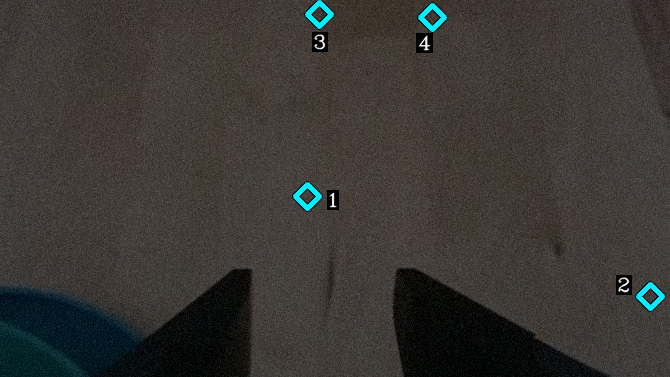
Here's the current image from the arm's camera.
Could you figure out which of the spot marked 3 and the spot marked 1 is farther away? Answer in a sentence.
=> Of the spot marked 3 and the spot marked 1, the more distant from the viewpoint is the spot marked 3.
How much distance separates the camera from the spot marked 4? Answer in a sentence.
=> The spot marked 4 is at a depth of 27.2 cm.
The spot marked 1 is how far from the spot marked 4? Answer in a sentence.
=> The vector from the spot marked 4 to the spot marked 1 has a length of 11.1 cm.
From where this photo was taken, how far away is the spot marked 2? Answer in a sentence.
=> Relative to the camera, the spot marked 2 sits at a depth of 20.8 cm.
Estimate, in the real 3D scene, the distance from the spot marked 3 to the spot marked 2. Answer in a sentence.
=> The estimated distance from the spot marked 2 to the spot marked 3 is 19.3 cm.
